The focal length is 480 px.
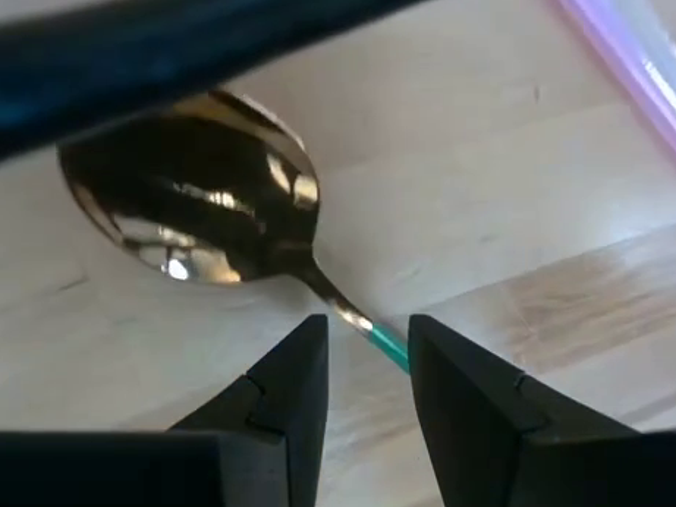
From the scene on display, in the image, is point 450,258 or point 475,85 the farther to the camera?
point 450,258

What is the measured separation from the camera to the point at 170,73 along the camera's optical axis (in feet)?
0.265

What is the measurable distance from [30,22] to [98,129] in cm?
1.8

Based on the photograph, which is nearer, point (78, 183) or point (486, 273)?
point (78, 183)

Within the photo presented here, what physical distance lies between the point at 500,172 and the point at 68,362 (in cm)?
11.0

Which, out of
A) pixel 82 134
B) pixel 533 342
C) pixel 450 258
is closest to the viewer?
pixel 82 134

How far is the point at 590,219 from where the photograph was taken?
0.455ft

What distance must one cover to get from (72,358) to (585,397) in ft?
0.595

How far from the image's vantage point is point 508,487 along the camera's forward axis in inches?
2.41

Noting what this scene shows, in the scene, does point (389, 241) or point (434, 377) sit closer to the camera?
point (434, 377)

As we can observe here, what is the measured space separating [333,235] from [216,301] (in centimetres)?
3.1

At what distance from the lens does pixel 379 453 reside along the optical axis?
15.8cm

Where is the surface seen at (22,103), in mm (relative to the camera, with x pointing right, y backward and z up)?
(-50, -74, 24)

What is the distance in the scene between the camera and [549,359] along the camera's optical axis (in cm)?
16.6

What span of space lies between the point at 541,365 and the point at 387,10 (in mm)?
130

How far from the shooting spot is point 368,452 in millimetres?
155

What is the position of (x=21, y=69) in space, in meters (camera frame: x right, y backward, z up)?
(-0.050, -0.073, 0.029)

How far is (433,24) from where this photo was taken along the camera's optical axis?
0.095m

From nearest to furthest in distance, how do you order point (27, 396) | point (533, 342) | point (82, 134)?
point (82, 134) < point (27, 396) < point (533, 342)

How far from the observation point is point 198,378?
0.380ft

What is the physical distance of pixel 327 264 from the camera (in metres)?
0.113

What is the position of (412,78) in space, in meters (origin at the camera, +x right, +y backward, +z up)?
(0.015, -0.099, 0.036)
